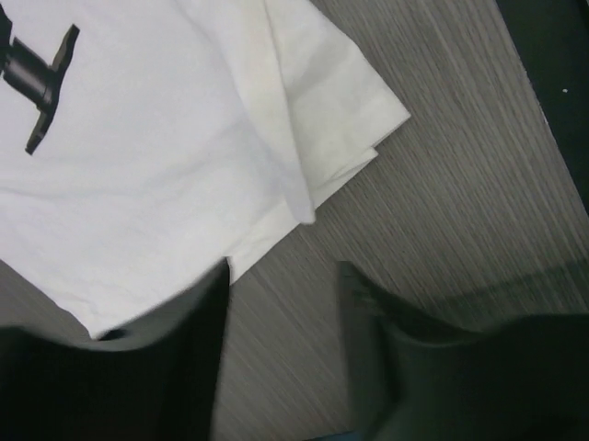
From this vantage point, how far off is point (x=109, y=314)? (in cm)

Depth: 37.7 cm.

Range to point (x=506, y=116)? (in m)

Approximately 0.205 m.

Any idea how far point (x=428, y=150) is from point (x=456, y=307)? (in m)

roughly 0.124 m

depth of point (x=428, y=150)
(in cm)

I'd estimate 22.4 cm.

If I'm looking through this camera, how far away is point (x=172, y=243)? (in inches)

Around 12.2 in.

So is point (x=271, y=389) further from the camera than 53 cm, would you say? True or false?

False.

